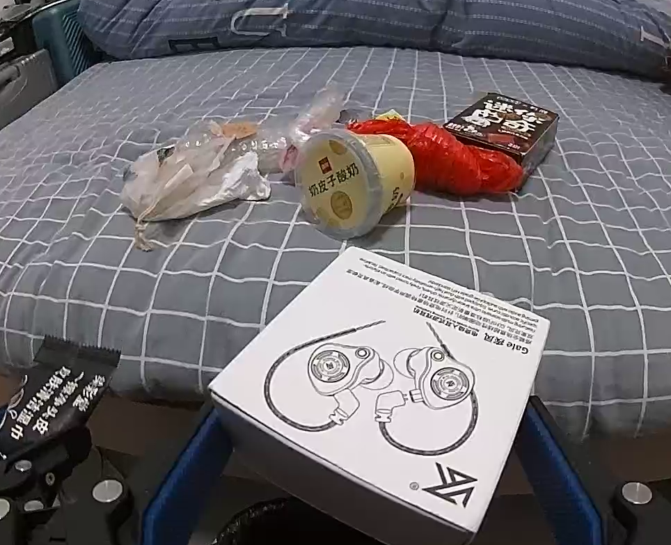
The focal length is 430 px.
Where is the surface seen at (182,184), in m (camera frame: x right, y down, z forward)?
(-0.144, -0.082, 0.377)

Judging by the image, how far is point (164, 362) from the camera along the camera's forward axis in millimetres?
292

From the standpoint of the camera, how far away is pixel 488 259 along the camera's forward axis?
1.026 ft

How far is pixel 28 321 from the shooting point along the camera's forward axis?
32.7cm

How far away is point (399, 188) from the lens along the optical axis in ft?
1.099

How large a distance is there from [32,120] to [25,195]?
47.9cm

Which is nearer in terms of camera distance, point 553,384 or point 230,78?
point 553,384

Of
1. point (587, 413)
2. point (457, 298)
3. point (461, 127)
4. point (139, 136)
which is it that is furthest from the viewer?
point (139, 136)

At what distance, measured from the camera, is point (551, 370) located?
26.2cm

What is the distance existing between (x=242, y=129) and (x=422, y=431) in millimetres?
424

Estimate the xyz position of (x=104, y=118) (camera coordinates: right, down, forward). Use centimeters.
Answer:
(-42.5, -28.2, 66.7)

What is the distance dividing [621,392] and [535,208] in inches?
7.61

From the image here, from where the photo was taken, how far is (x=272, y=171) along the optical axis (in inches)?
17.58

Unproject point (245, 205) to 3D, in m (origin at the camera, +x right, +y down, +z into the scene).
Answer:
(-0.086, -0.064, 0.401)

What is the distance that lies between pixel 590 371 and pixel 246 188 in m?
0.337

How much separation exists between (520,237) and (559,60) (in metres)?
0.767

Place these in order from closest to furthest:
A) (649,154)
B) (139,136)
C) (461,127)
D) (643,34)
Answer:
1. (461,127)
2. (649,154)
3. (139,136)
4. (643,34)

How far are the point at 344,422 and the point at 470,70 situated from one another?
0.847m

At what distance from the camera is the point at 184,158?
391mm

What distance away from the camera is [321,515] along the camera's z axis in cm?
44.5

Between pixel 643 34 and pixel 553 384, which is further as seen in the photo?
pixel 643 34

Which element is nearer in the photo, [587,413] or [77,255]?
[587,413]

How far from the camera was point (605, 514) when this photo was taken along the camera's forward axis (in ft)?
0.188
